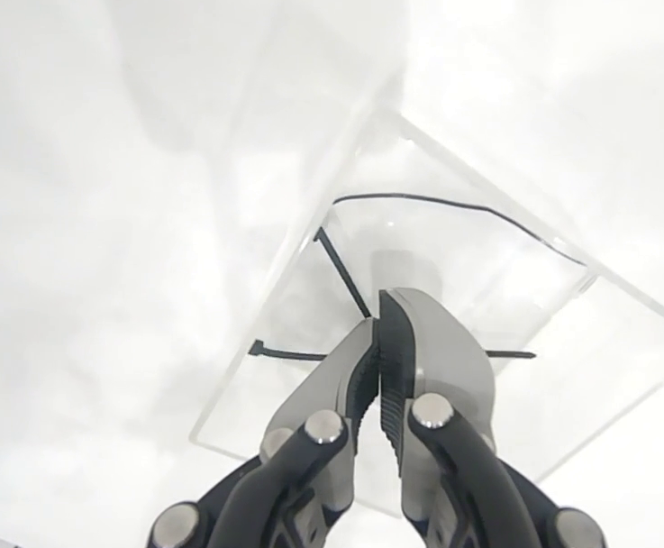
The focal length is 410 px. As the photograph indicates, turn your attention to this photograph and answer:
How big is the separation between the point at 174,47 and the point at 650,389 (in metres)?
0.191

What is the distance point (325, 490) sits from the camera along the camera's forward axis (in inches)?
2.93

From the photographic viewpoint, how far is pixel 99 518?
0.192m

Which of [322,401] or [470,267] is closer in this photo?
[322,401]

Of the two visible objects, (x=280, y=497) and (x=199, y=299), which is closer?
(x=280, y=497)

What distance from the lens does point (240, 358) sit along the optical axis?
0.147 m

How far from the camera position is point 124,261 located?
0.440 ft

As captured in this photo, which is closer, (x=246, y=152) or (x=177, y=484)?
(x=246, y=152)

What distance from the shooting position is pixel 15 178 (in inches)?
4.96

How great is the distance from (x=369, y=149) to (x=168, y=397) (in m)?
0.118

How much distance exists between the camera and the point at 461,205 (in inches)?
4.58

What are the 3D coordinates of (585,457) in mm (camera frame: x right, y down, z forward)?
(111, 80, 156)

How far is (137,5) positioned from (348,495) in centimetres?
12.0

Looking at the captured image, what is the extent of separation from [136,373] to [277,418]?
9.0 cm

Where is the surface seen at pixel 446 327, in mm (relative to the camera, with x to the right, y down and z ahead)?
(28, 13, 94)

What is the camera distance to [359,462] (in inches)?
6.53

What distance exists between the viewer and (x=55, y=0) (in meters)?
0.107
